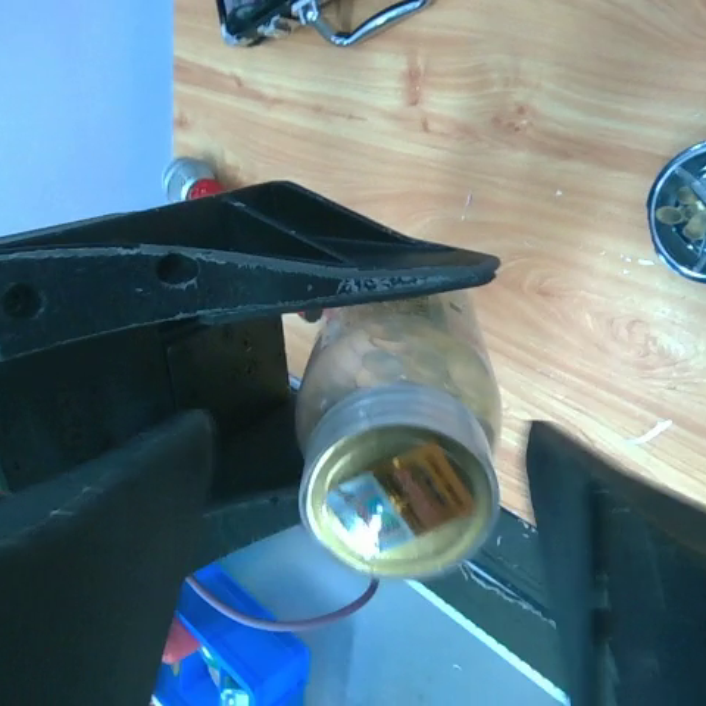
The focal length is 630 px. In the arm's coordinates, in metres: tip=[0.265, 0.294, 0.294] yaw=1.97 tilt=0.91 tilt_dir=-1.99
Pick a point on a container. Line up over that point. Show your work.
Container: pixel (399, 397)
Going straight down, the gripper lands at: (704, 286)
Error right in the picture ≈ 0.021 m (measured in the arm's xy plane; from this camera angle, the point appears left of the landing spot)
Error up in the picture ≈ 0.015 m (measured in the arm's xy plane; from this camera angle, the point appears below the landing spot)
Picture right, in the arm's axes = (cos(yaw), sin(yaw)) = (cos(1.97), sin(1.97)) = (-0.389, 0.921)
Picture up, in the arm's axes = (-sin(yaw), cos(yaw)) = (-0.921, -0.389)
Move = error right · picture right + error up · picture up = 0.021 · (-0.389, 0.921) + 0.015 · (-0.921, -0.389) = (-0.022, 0.014) m
New position = tip + move = (0.265, 0.294) + (-0.022, 0.014) = (0.243, 0.308) m
Distance to move = √((-0.022)² + 0.014²) = 0.026 m
Lined up before moving (within 0.02 m)? 0.026 ≥ 0.02, so no
